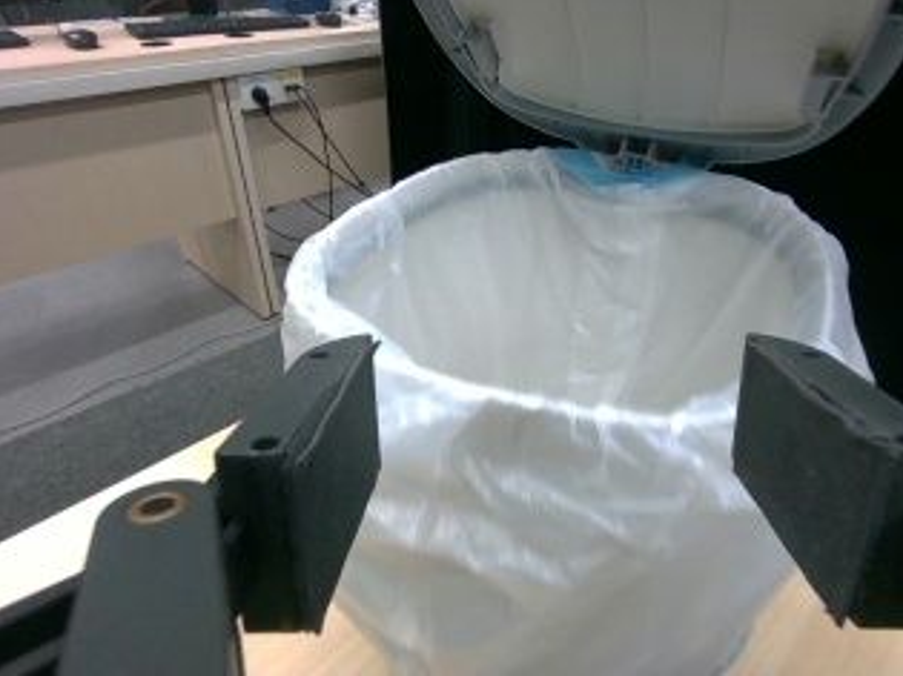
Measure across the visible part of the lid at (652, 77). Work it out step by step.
Physical size ≈ 18.6 cm
Endpoints: (465, 77), (892, 77)
Apparent size = 892 - 465 = 427 px
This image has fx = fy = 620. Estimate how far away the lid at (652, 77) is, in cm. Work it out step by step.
Depth = focal length * physical size / apparent size = 620 * 18.6 / 427 = 27.0 cm
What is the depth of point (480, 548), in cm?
17.0
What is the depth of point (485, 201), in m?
0.332
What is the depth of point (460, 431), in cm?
16.4
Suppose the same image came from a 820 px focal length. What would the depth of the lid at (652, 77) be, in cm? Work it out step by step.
Depth = focal length * physical size / apparent size = 820 * 18.6 / 427 = 35.7 cm
